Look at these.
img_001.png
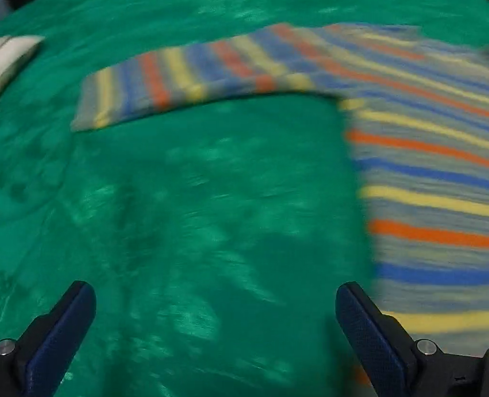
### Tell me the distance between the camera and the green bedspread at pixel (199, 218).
Roughly 17.2 centimetres.

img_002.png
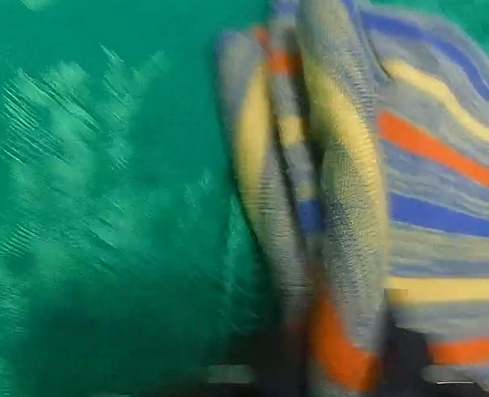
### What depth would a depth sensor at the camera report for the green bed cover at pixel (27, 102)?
I'd estimate 10.4 centimetres.

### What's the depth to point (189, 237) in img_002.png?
Approximately 10.4 centimetres.

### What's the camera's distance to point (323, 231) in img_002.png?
Close to 9.5 centimetres.

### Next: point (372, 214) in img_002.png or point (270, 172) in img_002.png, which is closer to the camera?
The closer one is point (372, 214) in img_002.png.

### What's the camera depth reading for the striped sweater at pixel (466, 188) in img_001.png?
I'd estimate 17.3 centimetres.

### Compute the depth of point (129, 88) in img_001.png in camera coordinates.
The camera is 24.8 centimetres from point (129, 88) in img_001.png.

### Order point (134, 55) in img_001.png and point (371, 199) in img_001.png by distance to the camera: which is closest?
That's point (371, 199) in img_001.png.

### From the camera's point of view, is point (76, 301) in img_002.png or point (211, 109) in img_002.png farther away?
Point (211, 109) in img_002.png is further.

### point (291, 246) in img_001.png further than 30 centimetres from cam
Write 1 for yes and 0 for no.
0

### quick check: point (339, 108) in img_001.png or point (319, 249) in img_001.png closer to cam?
Point (319, 249) in img_001.png, by the look of it.

